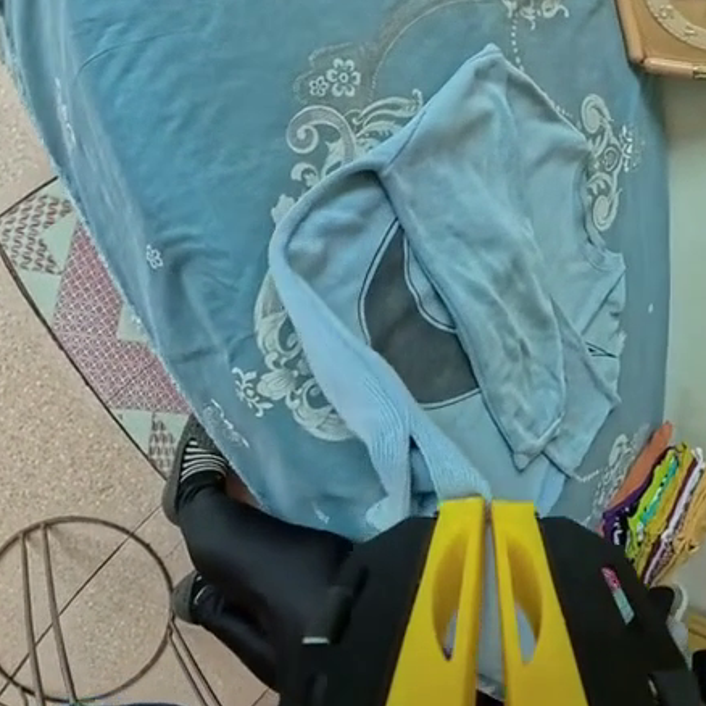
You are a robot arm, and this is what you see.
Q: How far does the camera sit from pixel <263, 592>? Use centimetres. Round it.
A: 81 centimetres
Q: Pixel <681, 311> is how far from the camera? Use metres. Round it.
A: 1.41 metres
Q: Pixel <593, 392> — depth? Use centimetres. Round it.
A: 114 centimetres
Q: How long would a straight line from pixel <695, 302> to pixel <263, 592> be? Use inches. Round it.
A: 65 inches
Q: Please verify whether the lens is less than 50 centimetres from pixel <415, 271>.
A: Nope
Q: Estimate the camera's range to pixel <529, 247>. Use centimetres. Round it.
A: 83 centimetres
